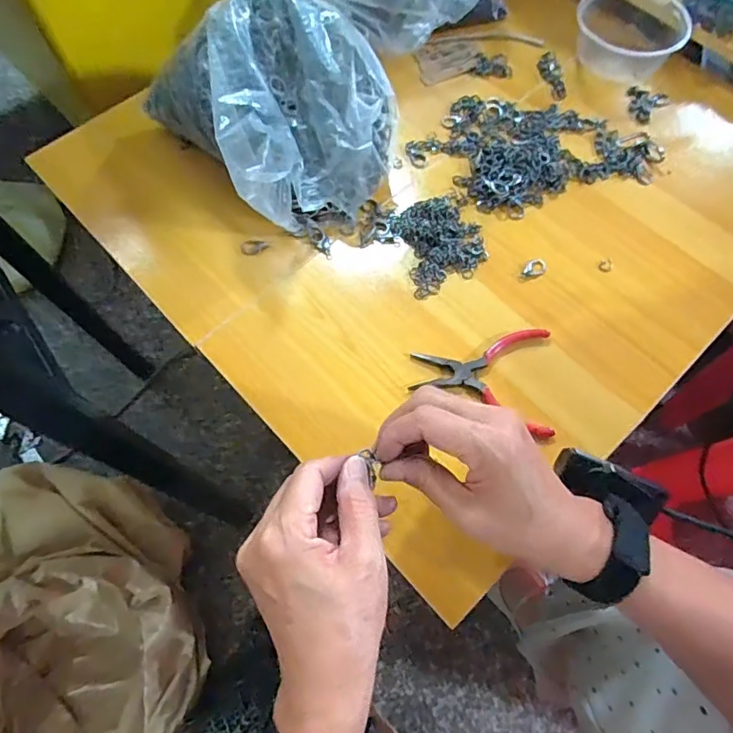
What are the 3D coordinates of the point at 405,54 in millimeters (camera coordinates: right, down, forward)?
(44, -339, 569)

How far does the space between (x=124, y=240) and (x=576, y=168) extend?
0.434 meters

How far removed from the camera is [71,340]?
944mm

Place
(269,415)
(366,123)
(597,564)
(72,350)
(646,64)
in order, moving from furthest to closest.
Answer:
(72,350) → (646,64) → (366,123) → (269,415) → (597,564)

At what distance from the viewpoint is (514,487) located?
0.262 meters

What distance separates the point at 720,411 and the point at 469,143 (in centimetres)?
71.5

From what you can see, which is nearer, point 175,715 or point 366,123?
point 366,123

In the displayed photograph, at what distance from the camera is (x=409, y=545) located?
1.162ft

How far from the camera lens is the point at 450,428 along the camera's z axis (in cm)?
26.7

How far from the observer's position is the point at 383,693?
2.411 ft

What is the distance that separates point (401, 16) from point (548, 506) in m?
0.546

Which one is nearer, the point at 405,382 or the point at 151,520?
the point at 405,382

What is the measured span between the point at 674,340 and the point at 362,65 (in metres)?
0.349

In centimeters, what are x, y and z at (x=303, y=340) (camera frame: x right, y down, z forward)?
(-5.0, -2.0, 42.4)

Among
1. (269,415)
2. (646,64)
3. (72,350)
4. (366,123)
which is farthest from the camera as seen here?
(72,350)

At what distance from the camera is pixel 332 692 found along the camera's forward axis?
232 mm

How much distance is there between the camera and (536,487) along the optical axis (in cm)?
26.8

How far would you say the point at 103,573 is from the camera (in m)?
0.698

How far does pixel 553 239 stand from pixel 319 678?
1.311 feet

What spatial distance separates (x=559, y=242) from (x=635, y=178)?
109 millimetres

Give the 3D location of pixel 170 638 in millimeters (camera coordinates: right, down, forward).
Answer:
(-268, 376, 699)

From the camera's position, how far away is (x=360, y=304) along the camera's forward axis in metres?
0.441
